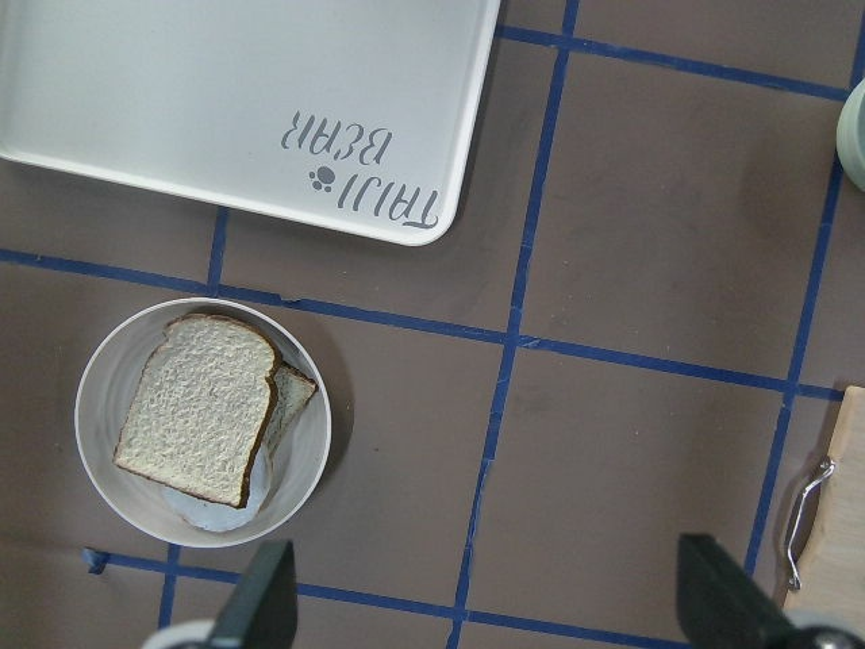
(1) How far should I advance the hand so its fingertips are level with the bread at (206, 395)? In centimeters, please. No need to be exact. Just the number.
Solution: 32
